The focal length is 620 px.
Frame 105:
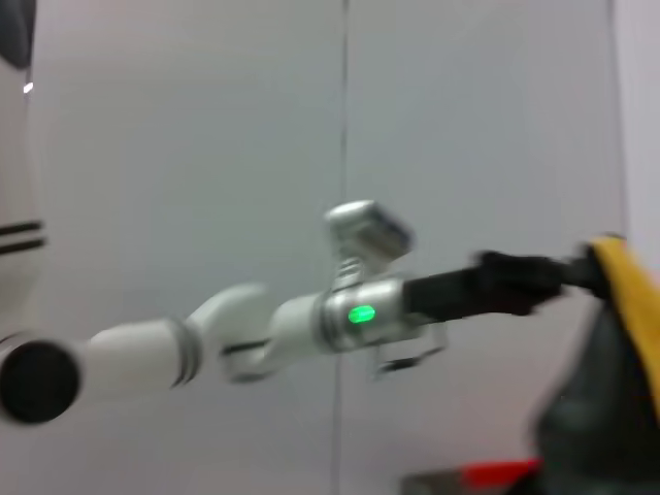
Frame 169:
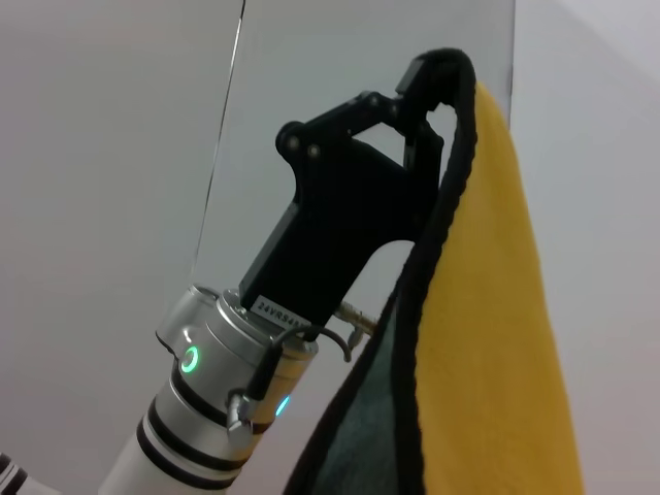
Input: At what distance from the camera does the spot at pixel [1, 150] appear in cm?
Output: 64.5
